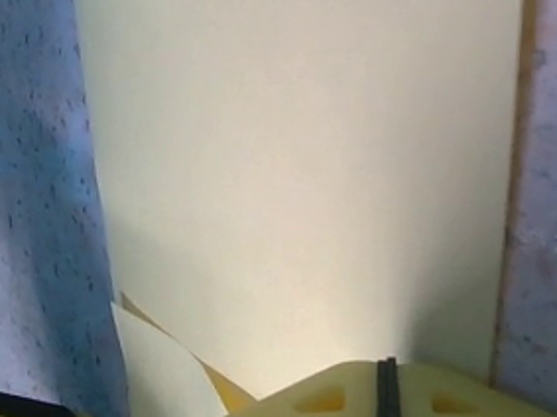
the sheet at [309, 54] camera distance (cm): 10
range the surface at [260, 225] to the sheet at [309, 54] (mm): 32
